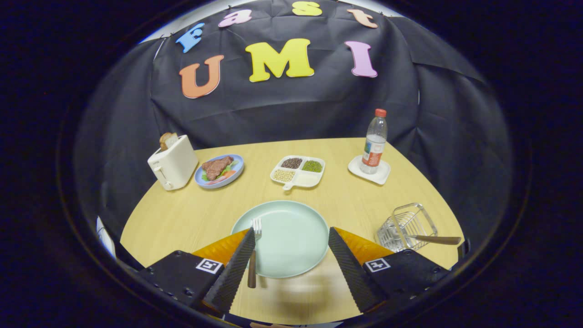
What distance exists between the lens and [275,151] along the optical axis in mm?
632

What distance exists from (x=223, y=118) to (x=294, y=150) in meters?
0.496

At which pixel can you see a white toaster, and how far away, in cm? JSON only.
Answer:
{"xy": [173, 163], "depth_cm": 36.4}

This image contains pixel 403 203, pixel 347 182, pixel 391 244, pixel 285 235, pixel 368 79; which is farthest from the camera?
pixel 368 79

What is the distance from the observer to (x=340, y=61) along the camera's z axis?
58.0 cm

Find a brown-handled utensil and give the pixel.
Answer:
(432, 239)

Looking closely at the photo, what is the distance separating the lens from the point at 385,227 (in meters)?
0.220

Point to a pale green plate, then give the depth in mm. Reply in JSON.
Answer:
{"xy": [296, 236], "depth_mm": 270}

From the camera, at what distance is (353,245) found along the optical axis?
0.097m

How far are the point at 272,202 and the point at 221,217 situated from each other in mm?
147

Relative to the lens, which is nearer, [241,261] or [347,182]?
[241,261]

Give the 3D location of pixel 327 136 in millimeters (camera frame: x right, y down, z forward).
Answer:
(193, -215, 856)

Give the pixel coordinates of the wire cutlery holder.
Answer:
(406,226)

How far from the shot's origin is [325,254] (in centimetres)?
21.2

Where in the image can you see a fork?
(254, 255)

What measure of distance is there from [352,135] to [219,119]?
2.680 ft

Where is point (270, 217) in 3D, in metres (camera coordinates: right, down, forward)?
(-0.057, 0.132, 0.318)

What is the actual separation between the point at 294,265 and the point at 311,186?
9.65 inches

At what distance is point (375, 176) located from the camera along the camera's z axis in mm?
420

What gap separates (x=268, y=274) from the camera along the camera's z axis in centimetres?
18.6

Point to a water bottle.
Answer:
(374,142)

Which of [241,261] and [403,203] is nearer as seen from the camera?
[241,261]

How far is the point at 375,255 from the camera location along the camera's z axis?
0.075 metres
